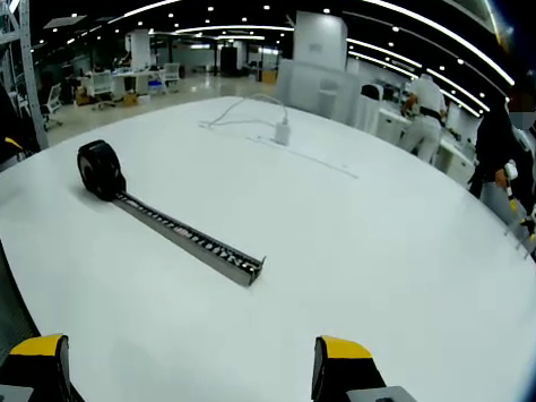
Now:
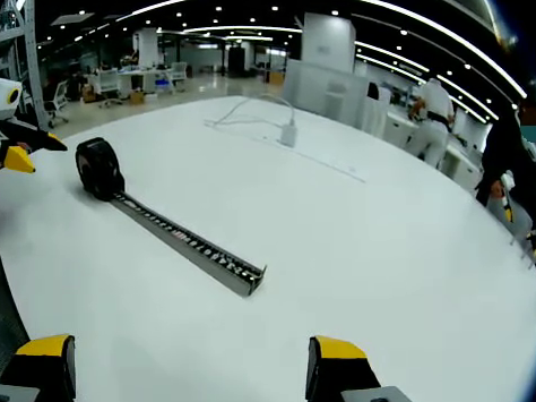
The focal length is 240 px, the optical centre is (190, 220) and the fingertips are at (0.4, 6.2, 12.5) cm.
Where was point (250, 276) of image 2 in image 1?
[250, 267]
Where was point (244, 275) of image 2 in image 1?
[244, 267]
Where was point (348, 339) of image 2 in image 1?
[354, 339]
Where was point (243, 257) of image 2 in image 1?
[242, 250]
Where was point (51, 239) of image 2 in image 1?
[54, 239]
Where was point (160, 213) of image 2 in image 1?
[161, 211]
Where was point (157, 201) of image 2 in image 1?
[158, 200]
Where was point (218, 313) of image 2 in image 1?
[219, 308]
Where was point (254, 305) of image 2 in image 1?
[255, 297]
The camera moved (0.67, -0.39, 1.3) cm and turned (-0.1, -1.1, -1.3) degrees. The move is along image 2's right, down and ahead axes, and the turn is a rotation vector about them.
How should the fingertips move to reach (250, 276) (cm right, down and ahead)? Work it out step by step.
Same point in image 1: (250, 267)
Lens distortion: small
With the camera's turn undone = (250, 267) rotated by (0.1, 1.1, 1.3) degrees = (254, 268)
Parallax in y = 268 - 276 = -8 px, too small to triangulate
Depth by eye ≈ 21.5 cm
Right of the camera ≈ 5.5 cm
Down from the camera ≈ 5.2 cm
Offset = (right, down, depth) - fingertips = (5.5, 5.2, 21.5) - (0.4, 6.2, 12.5) = (5.1, -1.0, 9.0) cm
Between the fingers? no
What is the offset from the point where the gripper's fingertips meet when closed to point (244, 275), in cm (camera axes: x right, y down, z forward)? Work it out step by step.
Same point in image 1: (244, 267)
Lens distortion: small
With the camera's turn undone = (244, 267) rotated by (0.1, 1.1, 1.3) degrees = (248, 268)
Parallax in y = 268 - 275 = -7 px, too small to triangulate
Depth by eye ≈ 21.7 cm
Right of the camera ≈ 5.0 cm
Down from the camera ≈ 5.2 cm
Offset = (right, down, depth) - fingertips = (5.0, 5.2, 21.7) - (0.4, 6.2, 12.5) = (4.6, -1.0, 9.2) cm
Between the fingers? no
